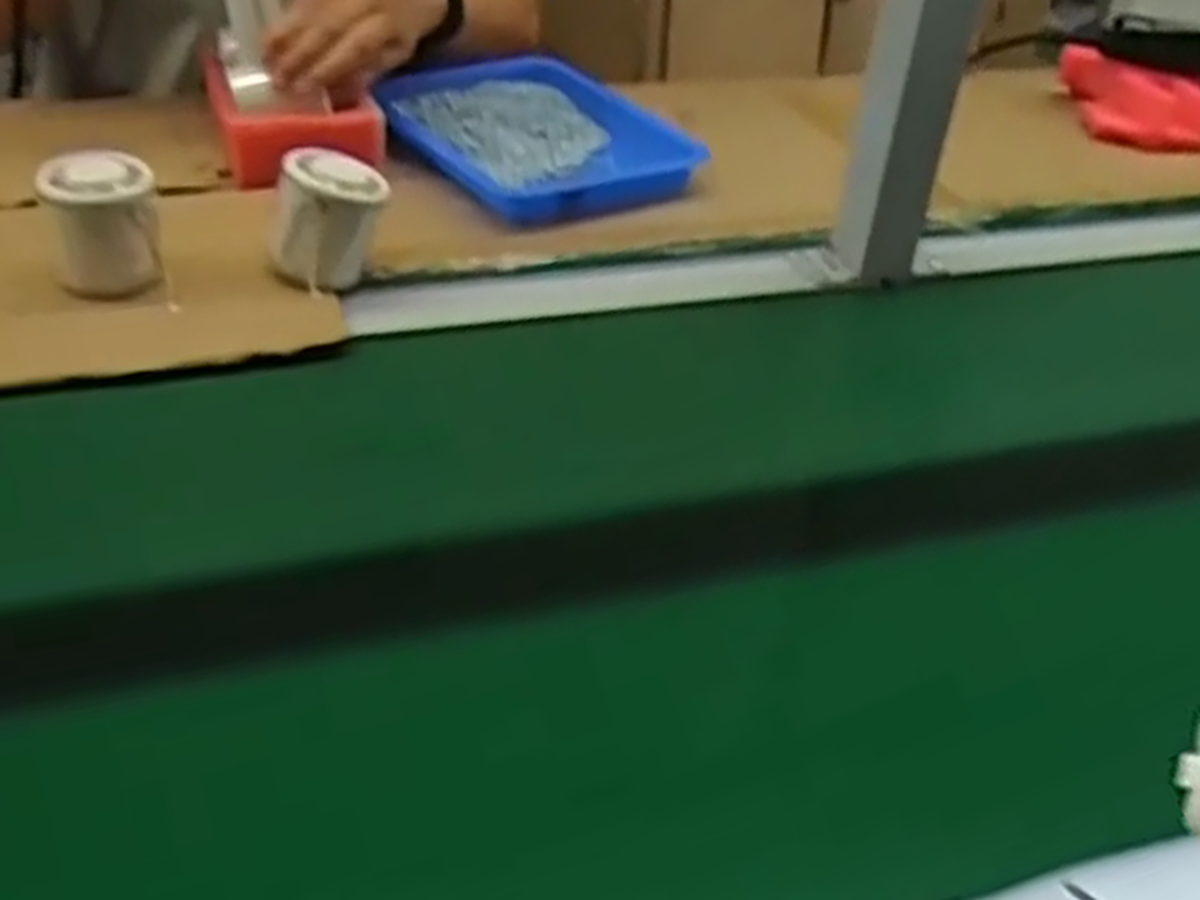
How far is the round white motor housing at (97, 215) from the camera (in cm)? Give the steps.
Endpoints: (97, 149), (97, 298)
Real size ≈ 7.9 cm
Size in the image = 298 − 149 = 149 px
Focal length ≈ 1280 px
Depth = focal length × real size / size in the image = 1280 × 7.9 / 149 = 67.9 cm
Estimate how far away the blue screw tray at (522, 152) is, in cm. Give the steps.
Endpoints: (375, 86), (709, 158)
Real size ≈ 24.3 cm
Size in the image = √((709 − 375)² + (158 − 86)²) = 342 px
Depth = focal length × real size / size in the image = 1280 × 24.3 / 342 = 90.9 cm
